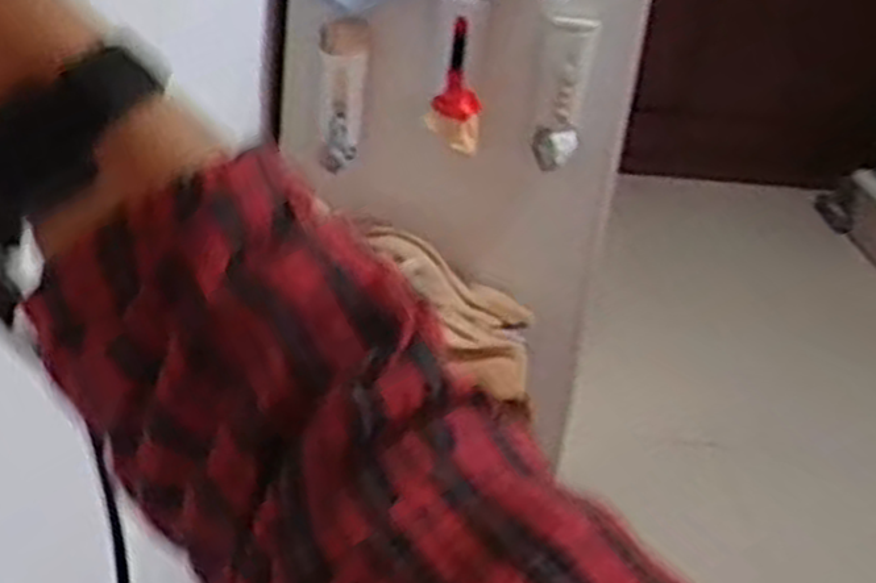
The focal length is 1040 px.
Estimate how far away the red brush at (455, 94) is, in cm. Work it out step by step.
Opposite edges: (463, 16), (453, 150)
True size across the view ≈ 25.8 cm
Apparent size = sqrt((463 - 453)^2 + (150 - 16)^2) = 134 px
Distance = focal length * true size / apparent size = 1040 * 25.8 / 134 = 200.2 cm
